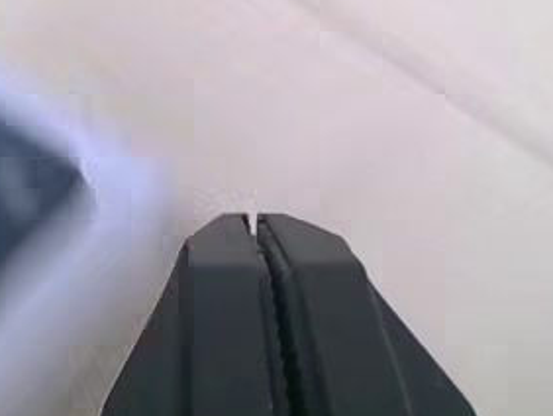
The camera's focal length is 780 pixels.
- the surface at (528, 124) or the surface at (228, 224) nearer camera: the surface at (228, 224)
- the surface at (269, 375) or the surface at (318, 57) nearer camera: the surface at (269, 375)
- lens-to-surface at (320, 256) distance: 0.079 m
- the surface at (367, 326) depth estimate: 0.071 m
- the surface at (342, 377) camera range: 0.065 m
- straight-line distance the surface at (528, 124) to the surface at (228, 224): 0.188 m
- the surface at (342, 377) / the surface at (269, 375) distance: 0.006 m
